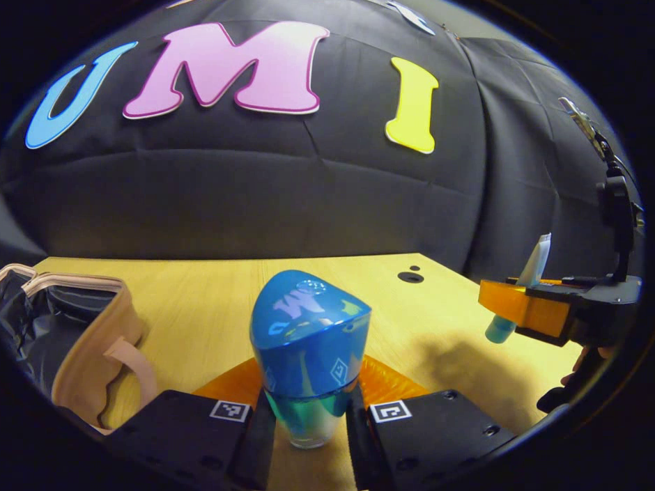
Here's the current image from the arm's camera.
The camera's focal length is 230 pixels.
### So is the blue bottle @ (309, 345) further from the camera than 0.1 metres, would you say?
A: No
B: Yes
A: No

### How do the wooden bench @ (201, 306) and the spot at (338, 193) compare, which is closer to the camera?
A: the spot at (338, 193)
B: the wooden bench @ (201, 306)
B: the wooden bench @ (201, 306)

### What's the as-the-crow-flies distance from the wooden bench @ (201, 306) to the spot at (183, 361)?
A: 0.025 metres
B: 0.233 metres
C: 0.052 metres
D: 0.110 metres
D: 0.110 metres

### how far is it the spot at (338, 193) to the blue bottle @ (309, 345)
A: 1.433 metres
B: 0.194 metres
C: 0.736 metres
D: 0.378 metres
D: 0.378 metres

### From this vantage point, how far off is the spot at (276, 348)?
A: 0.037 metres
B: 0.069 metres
B: 0.069 metres

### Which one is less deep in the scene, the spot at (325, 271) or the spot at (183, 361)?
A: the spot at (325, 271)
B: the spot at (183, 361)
B: the spot at (183, 361)

